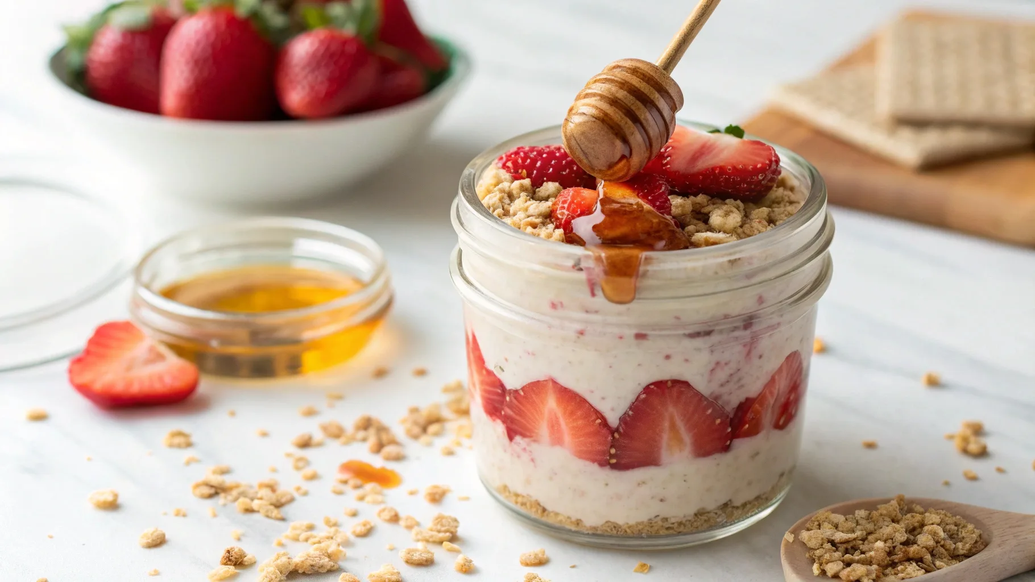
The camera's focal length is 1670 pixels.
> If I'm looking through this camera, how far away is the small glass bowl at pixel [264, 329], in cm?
47.1 cm
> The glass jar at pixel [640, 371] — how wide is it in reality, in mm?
78 mm
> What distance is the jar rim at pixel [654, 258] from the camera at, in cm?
36.2 cm
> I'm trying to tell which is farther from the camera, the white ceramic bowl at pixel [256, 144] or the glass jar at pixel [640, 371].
the white ceramic bowl
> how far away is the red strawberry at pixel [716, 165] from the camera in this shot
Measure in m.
0.391 m
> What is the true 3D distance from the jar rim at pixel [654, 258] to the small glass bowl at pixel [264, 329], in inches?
5.9 in
